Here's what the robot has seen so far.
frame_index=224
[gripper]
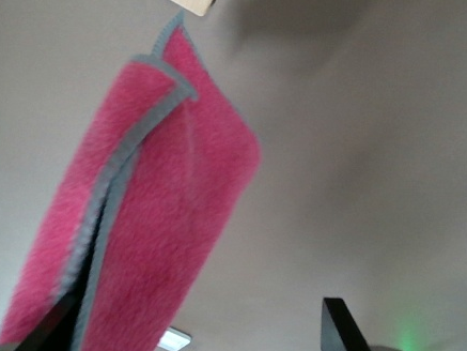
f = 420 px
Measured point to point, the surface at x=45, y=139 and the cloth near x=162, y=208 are 45.4 cm apart.
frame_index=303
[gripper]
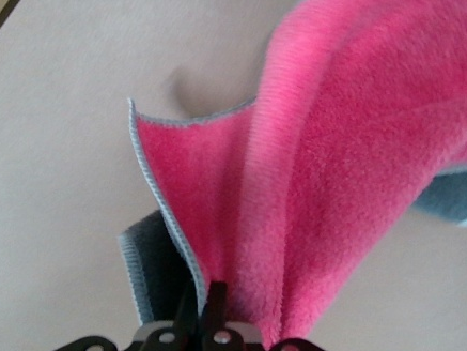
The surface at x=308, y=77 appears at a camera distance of 16.5 cm.
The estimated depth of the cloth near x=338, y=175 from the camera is 16.9 cm.
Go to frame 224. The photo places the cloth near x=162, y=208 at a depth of 16.7 cm.
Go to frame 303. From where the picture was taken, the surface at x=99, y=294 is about 26.5 cm away.
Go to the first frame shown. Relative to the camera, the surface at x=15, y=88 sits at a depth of 50.0 cm.
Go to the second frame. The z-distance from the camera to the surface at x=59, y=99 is 20.0 cm.
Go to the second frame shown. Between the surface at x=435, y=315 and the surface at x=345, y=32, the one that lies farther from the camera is the surface at x=435, y=315.
